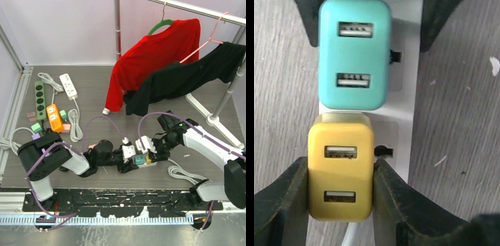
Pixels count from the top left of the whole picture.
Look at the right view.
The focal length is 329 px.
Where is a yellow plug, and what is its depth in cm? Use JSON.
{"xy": [339, 153], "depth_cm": 12.6}
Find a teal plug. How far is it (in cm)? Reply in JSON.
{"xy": [355, 54], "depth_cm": 11.7}
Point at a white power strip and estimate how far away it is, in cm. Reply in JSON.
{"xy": [403, 91], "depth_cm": 16.4}
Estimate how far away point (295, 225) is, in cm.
9.8
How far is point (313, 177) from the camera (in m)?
0.126
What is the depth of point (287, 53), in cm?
19.2
